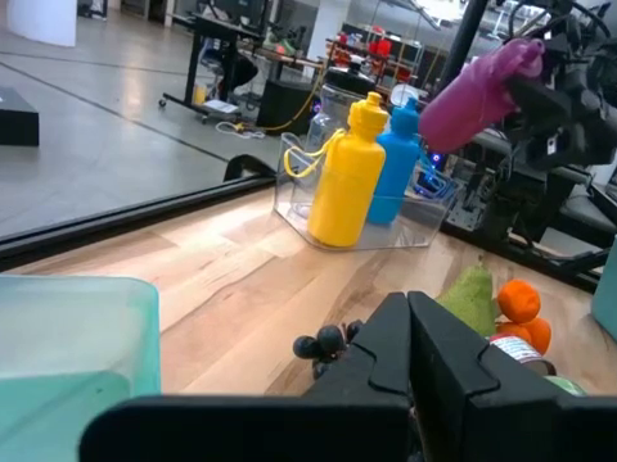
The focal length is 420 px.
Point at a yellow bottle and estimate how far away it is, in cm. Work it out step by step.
Pixel: (356, 155)
Opposite edges: (325, 160), (378, 177)
Size in the image = sqrt((378 - 325)^2 + (177 - 160)^2) = 56 px
True size: about 6.6 cm
Depth = focal length * true size / size in the image = 420 * 6.6 / 56 = 49.5 cm
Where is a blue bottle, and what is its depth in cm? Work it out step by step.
Pixel: (399, 140)
Opposite edges: (391, 220), (405, 106)
Size in the image = sqrt((405 - 391)^2 + (220 - 106)^2) = 115 px
True size: about 16.4 cm
Depth = focal length * true size / size in the image = 420 * 16.4 / 115 = 59.9 cm
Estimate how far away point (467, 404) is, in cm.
6.0
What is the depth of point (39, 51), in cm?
407.5
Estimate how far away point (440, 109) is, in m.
0.532
